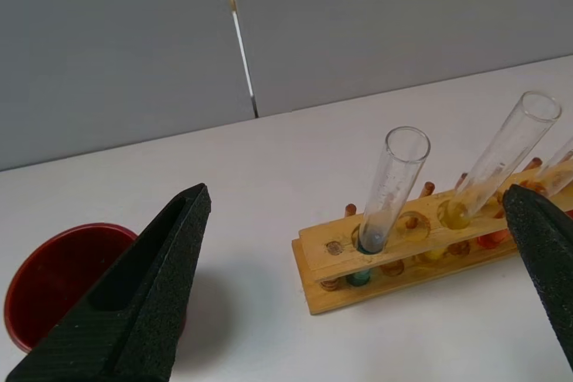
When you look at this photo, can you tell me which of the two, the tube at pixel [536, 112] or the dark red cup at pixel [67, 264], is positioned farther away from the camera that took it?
The dark red cup.

